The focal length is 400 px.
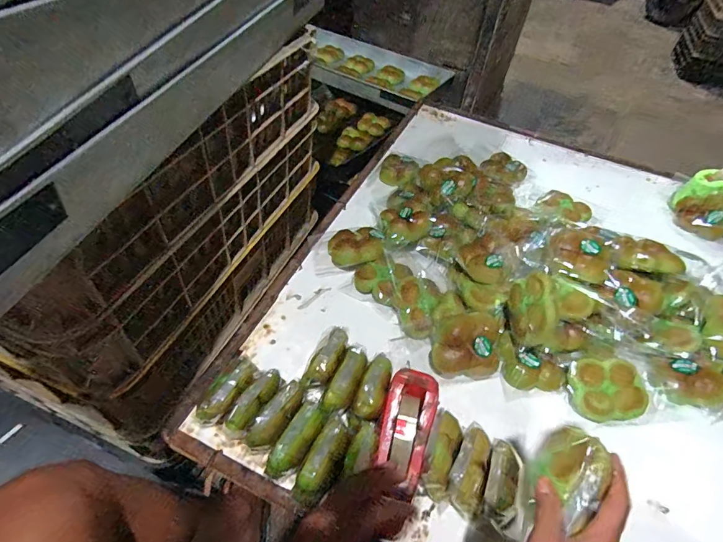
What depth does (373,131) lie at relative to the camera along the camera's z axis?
1.455m

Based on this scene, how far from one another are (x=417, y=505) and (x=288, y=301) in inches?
16.05

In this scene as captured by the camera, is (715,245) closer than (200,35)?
No

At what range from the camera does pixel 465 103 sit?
158.7 centimetres

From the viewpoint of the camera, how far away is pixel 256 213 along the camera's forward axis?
66.6 centimetres

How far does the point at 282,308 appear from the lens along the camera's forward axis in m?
0.760

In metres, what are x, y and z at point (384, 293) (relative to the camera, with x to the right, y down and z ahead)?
(0.043, 0.041, 0.750)

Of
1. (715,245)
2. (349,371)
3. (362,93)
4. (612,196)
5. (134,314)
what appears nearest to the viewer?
(134,314)

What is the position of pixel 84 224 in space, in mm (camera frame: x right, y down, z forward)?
(-212, -35, 306)

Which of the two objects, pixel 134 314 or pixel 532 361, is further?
pixel 532 361

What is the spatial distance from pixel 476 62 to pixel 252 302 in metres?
1.282

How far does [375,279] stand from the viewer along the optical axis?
2.565ft

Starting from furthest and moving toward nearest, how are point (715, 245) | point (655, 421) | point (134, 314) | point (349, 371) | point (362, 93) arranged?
point (362, 93) → point (715, 245) → point (655, 421) → point (349, 371) → point (134, 314)

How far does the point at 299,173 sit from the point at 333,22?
1643 mm

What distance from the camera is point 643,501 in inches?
22.95

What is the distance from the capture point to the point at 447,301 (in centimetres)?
71.3

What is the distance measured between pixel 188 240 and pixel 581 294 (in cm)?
61.9

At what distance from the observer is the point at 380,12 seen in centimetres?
208.5

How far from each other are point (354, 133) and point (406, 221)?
0.715 metres

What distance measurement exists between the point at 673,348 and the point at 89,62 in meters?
0.886

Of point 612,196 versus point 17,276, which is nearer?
point 17,276

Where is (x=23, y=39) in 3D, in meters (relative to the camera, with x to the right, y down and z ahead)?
(-0.196, -0.134, 0.231)

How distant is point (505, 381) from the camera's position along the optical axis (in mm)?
687
